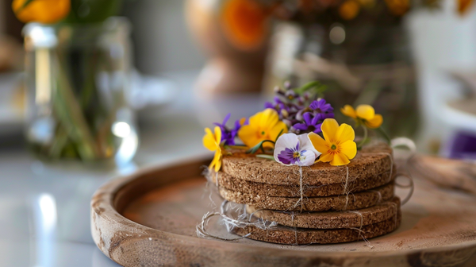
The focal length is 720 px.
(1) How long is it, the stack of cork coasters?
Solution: 9.8 cm.
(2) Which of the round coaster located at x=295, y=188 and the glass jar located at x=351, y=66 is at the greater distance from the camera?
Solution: The glass jar.
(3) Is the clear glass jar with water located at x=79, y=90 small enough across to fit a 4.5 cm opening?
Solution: No.
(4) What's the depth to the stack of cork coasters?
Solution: 39.1 cm.
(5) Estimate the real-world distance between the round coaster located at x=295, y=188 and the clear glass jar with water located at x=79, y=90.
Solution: 26.8 cm.
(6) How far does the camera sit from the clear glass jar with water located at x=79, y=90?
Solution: 59.2 cm.
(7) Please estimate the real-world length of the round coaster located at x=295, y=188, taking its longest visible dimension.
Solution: 10.1 cm.
